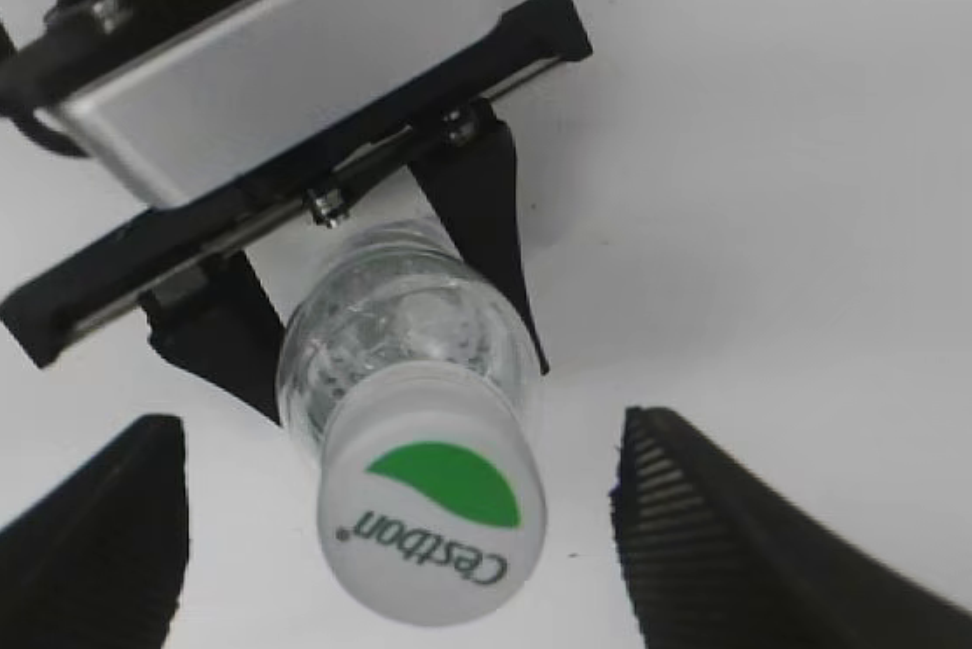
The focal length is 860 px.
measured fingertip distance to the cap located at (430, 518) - 1.4 centimetres
